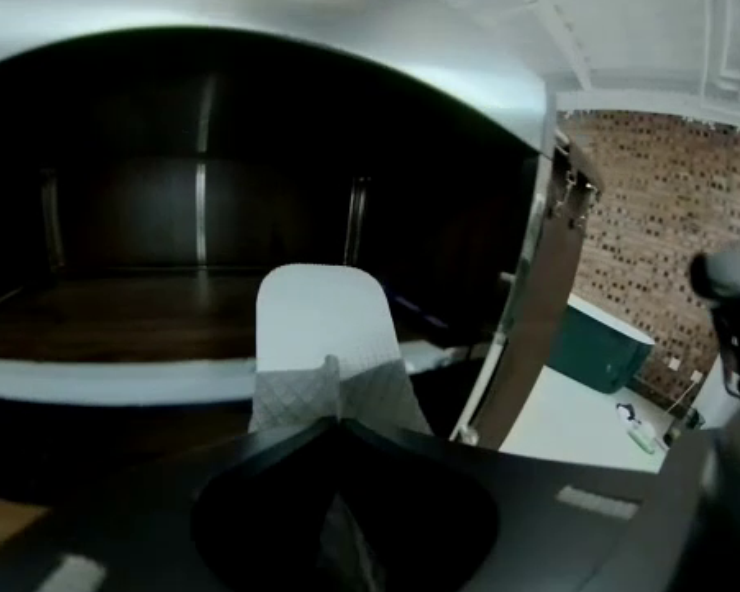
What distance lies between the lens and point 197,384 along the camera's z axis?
179 mm

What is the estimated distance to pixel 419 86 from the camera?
13.6 cm

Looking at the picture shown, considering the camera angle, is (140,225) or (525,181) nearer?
(525,181)

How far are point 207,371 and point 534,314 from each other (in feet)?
1.548

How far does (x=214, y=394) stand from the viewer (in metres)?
0.179

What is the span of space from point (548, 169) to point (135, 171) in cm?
67.4

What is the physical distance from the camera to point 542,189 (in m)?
0.222

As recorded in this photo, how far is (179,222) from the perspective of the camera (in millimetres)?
419

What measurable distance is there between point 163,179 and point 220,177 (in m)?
0.121

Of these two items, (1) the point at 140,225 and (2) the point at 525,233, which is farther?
(1) the point at 140,225

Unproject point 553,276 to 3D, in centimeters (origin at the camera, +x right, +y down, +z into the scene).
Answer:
(31.1, -3.4, 37.5)

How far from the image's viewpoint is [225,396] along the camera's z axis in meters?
0.181

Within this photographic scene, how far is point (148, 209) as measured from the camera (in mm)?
378

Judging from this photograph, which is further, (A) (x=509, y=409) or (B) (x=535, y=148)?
(A) (x=509, y=409)

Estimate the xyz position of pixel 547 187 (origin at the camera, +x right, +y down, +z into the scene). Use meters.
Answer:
(0.187, -0.113, 0.224)

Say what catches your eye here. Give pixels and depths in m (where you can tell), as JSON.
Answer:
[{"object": "corner post", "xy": [524, 327], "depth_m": 0.389}, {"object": "dark shelf", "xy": [92, 317]}, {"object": "slipper", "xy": [320, 320]}]

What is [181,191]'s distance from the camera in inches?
15.76

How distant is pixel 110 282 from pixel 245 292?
29.4 centimetres
